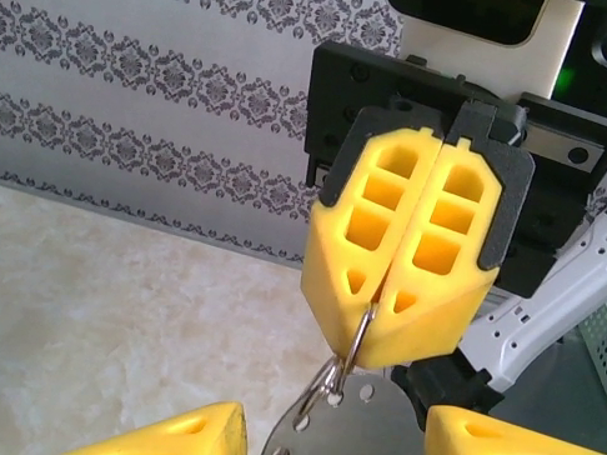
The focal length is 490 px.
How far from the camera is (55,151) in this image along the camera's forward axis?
781 mm

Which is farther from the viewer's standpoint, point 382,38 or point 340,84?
point 382,38

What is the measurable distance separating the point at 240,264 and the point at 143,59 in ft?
1.01

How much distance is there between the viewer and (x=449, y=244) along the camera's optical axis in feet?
0.41

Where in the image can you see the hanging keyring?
(339,376)

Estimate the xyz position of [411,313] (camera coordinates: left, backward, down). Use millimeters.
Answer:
(-26, -116, 20)

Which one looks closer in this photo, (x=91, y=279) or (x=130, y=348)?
(x=130, y=348)

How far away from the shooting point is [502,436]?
73 mm

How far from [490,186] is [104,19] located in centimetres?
66.4

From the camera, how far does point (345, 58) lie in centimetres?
15.9

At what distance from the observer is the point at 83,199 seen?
82.5 cm

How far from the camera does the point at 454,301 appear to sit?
118mm

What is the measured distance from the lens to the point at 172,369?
1.824 feet

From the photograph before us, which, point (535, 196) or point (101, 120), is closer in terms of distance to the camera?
point (535, 196)

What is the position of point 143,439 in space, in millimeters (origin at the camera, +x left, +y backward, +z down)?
(25, -76, 33)

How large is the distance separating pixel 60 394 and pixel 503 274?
0.48m

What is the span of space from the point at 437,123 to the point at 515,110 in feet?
0.08

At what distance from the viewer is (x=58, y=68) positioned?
70.5 cm
